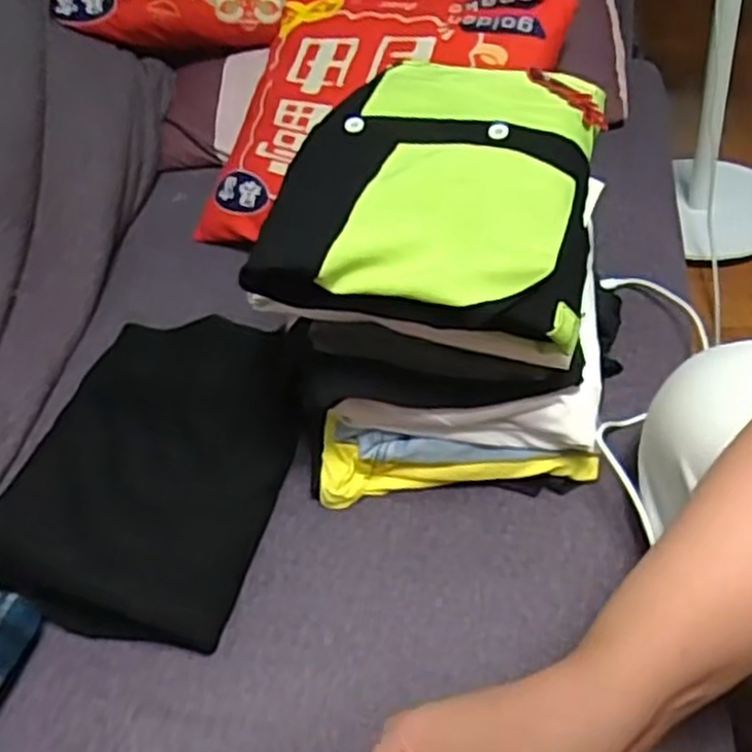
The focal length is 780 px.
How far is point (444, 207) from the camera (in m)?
0.535
